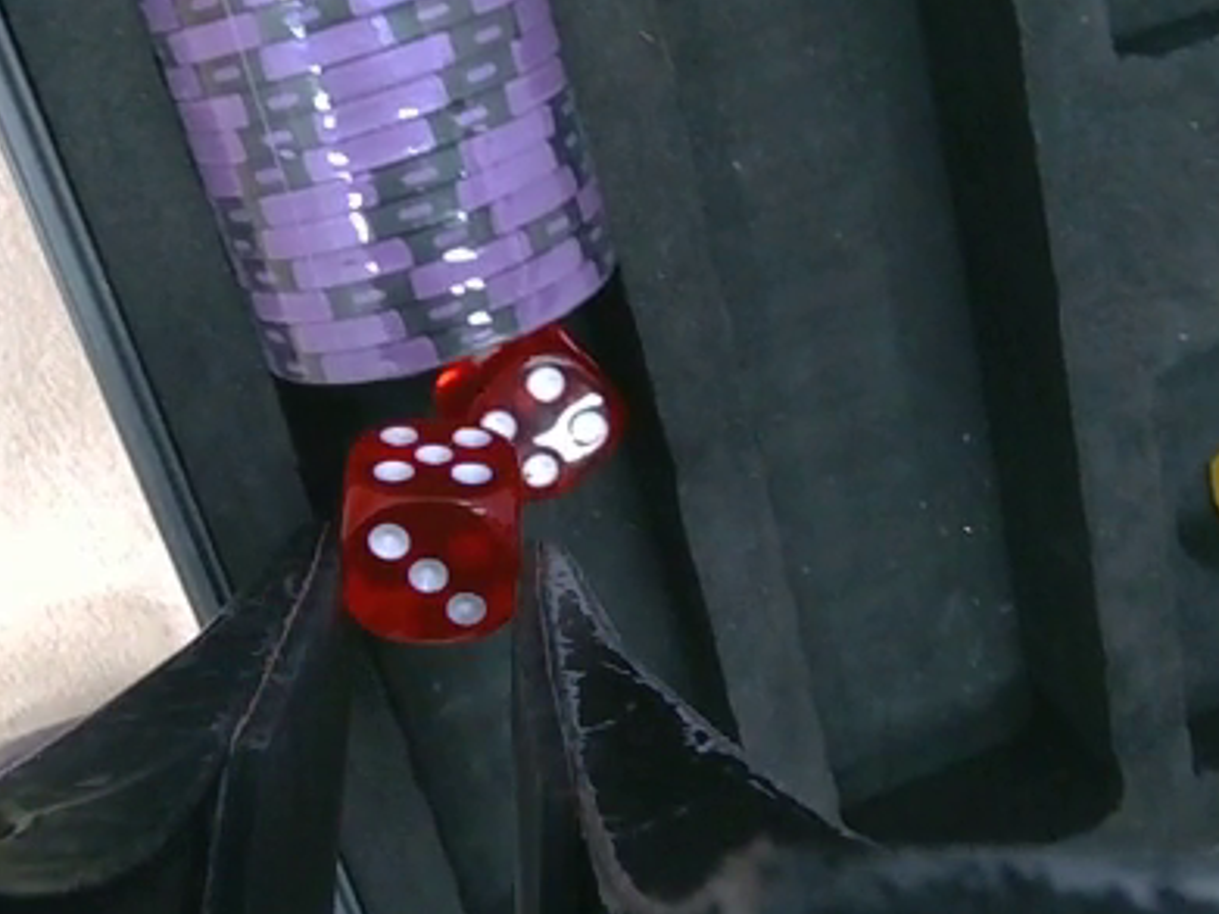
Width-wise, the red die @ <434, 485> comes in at 2 cm.
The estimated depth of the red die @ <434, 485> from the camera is 14 cm.
